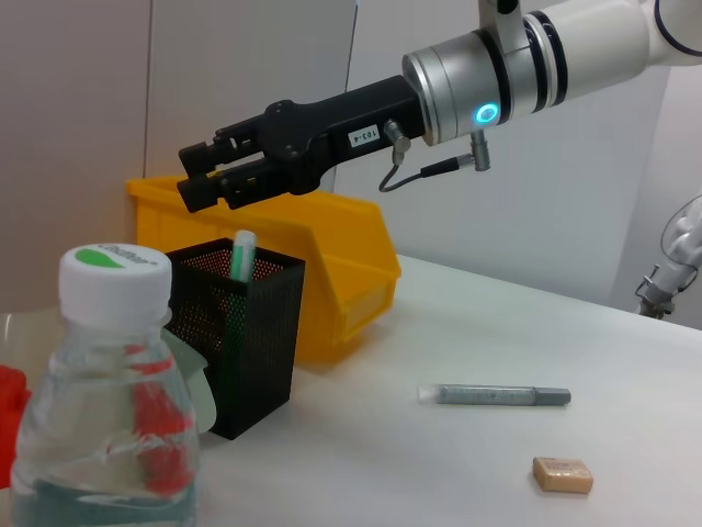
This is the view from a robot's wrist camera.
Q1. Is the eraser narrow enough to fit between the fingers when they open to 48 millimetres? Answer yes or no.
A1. Yes

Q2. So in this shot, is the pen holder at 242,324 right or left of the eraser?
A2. Left

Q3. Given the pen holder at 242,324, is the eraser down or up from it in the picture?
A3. Down

